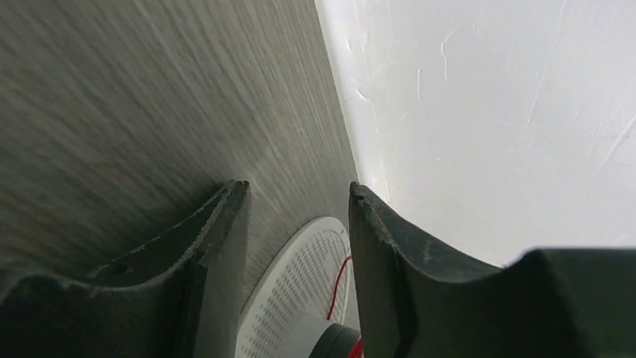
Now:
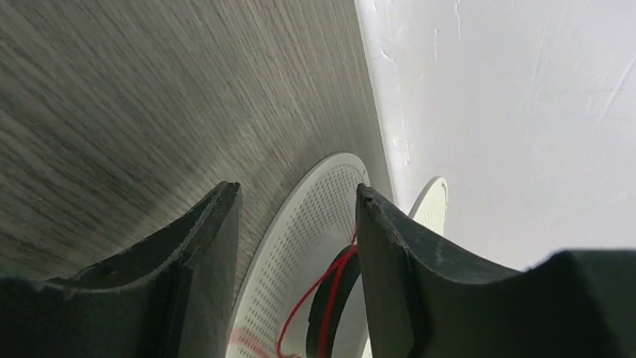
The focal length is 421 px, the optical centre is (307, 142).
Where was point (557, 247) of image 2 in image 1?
hidden
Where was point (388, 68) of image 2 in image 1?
[365, 109]
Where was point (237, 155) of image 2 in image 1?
hidden
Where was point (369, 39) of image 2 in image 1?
[343, 78]
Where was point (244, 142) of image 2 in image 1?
hidden
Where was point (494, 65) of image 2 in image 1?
[485, 108]
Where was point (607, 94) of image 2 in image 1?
[611, 140]
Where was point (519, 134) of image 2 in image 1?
[510, 177]
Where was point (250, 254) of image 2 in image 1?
out of view
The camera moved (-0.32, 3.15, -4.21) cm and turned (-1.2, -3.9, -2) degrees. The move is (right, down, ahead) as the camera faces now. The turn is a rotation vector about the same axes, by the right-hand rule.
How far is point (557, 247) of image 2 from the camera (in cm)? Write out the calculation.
Same point in image 1: hidden, so can't triangulate
Depth by eye ≈ 46.1 cm
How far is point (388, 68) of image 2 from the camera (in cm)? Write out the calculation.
Same point in image 1: (365, 109)
Lens distortion: small
With the camera's turn undone = (365, 109) rotated by (1.2, 3.9, 2) degrees = (396, 102)
Shift in y = 102 − 68 = 34 px
Pixels from centre = 102 − 142 = -40 px
Depth = (focal length × move down − pixels from centre × move ahead) / shift = (421 × 3.15 − (-40) × (-4.21)) / 34 = (1326.15 − 168.4) / 34 = 1157.75 / 34 = 34.1 cm
